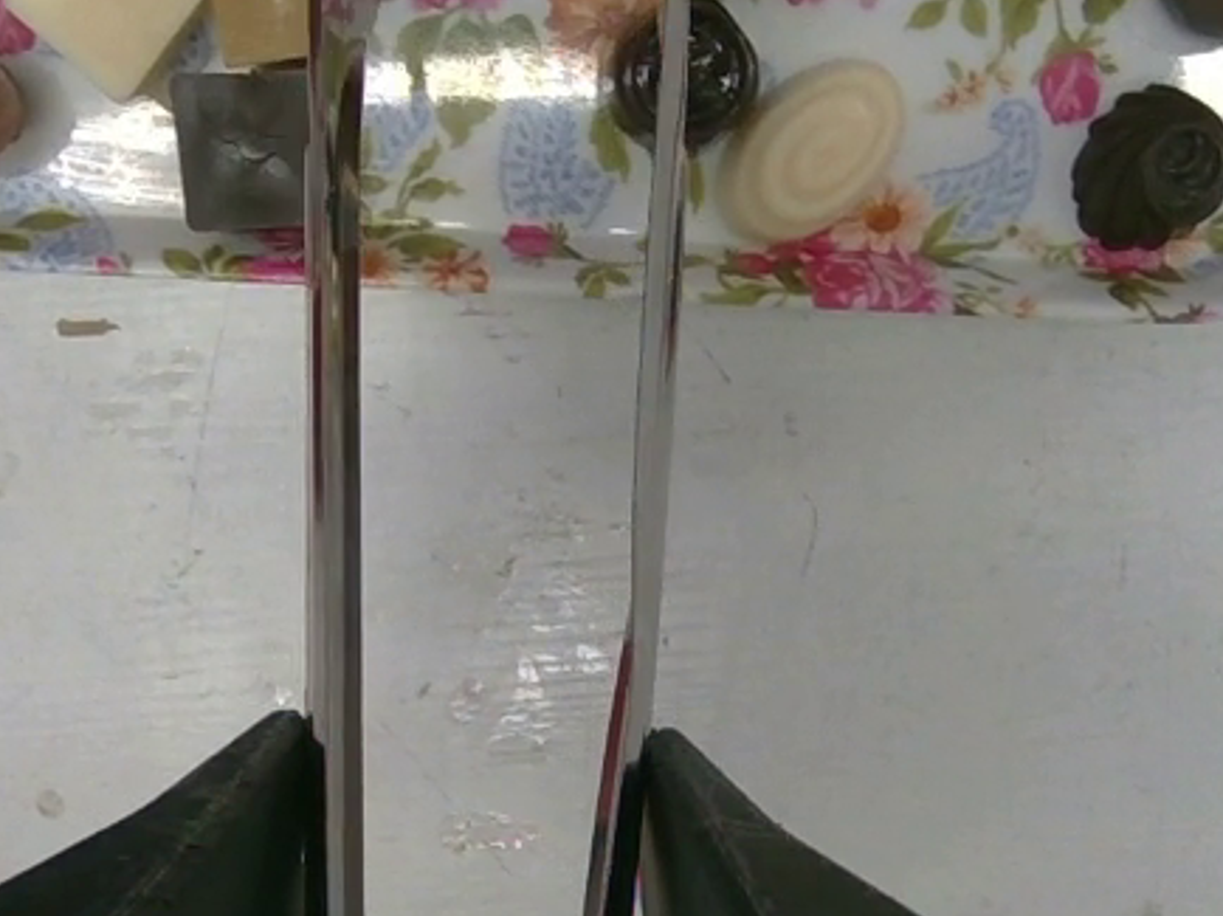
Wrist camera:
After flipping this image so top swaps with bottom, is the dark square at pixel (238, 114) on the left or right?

left

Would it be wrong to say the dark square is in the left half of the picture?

no

